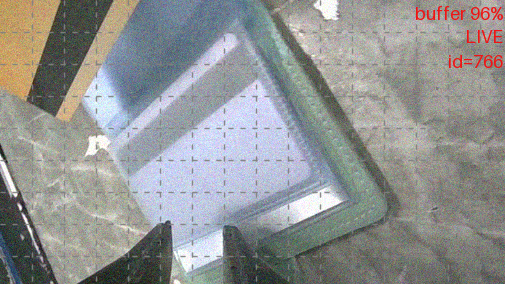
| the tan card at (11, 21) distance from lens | 124 mm |
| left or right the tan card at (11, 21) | Left |
